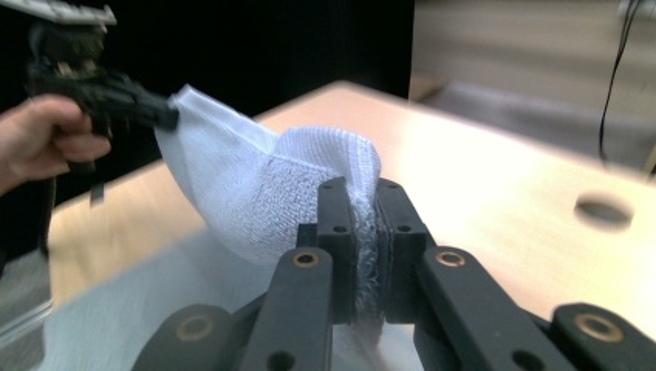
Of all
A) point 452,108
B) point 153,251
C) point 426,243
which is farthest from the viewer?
point 452,108

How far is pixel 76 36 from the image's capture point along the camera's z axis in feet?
1.042

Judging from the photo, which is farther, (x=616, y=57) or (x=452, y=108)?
(x=452, y=108)

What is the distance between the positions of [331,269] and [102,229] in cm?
52.4

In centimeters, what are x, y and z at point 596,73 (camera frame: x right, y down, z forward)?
(96.1, -39.9, 119.2)

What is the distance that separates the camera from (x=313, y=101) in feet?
2.362

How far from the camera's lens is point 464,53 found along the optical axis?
1.518 metres

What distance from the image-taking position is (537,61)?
1.314 meters

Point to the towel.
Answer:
(256, 186)

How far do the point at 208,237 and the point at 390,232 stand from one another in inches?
15.34

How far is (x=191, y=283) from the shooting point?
370 millimetres

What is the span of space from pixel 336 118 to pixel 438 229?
0.330 m

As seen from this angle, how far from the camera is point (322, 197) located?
0.095m

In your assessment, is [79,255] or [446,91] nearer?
[79,255]

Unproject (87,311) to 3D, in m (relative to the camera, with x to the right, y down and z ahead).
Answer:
(-0.262, 0.138, 0.364)

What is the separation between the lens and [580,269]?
312mm

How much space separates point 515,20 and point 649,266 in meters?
1.304

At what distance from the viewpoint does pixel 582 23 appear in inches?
45.39
